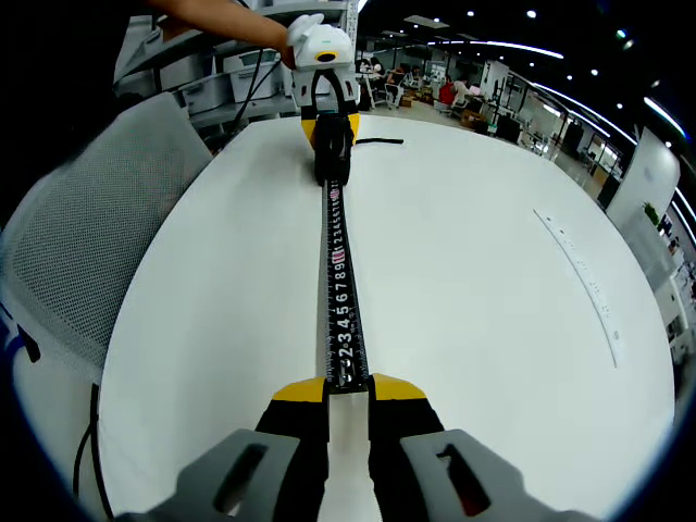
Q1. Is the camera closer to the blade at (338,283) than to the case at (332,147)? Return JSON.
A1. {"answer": true}

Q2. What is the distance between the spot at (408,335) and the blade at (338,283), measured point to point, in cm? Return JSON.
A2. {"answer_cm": 6.4}

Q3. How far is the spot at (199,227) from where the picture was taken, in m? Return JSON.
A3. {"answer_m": 0.220}

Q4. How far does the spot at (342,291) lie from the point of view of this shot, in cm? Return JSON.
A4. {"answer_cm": 16.4}

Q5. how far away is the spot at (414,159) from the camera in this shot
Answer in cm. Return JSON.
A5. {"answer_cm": 35.3}

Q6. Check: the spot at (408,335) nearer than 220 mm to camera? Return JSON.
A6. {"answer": true}

